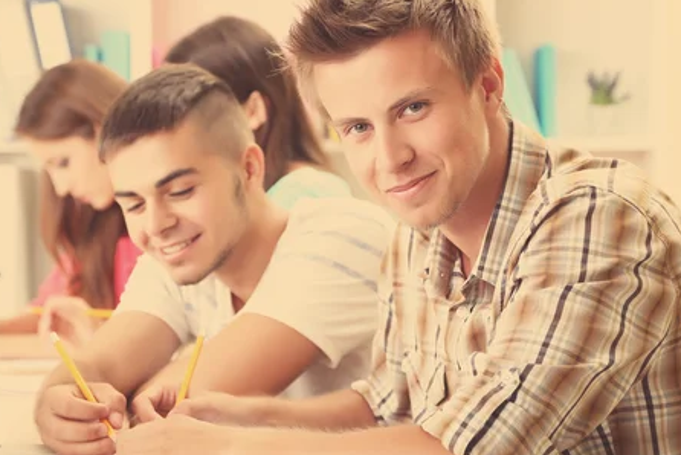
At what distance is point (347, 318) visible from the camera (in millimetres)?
1694

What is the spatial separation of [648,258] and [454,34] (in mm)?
342

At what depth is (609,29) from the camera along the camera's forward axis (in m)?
3.27

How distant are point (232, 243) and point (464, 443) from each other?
842mm

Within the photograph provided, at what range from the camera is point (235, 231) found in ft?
5.95

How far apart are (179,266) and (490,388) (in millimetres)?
817

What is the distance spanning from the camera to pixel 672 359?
118 centimetres

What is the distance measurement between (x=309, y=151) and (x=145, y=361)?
796 mm

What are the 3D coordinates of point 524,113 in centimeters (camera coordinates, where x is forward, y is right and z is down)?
(312, 49, -30)

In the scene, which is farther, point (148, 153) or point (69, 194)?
point (69, 194)

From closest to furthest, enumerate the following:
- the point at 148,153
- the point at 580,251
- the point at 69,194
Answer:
the point at 580,251 → the point at 148,153 → the point at 69,194

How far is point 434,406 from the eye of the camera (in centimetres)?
136

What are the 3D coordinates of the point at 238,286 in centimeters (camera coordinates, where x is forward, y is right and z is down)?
(187, -16, 9)

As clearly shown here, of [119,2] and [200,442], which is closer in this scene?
[200,442]

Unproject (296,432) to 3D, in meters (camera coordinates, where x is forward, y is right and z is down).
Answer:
(1.12, -0.04, 0.20)

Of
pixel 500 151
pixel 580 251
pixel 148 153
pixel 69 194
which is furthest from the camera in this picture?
pixel 69 194

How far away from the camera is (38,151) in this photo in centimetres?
297

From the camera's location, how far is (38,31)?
3.20 metres

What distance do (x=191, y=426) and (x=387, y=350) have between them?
1.45 ft

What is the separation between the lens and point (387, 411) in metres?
1.54

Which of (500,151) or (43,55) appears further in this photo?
(43,55)

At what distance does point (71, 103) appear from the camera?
2937 mm

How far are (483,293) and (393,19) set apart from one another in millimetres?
319
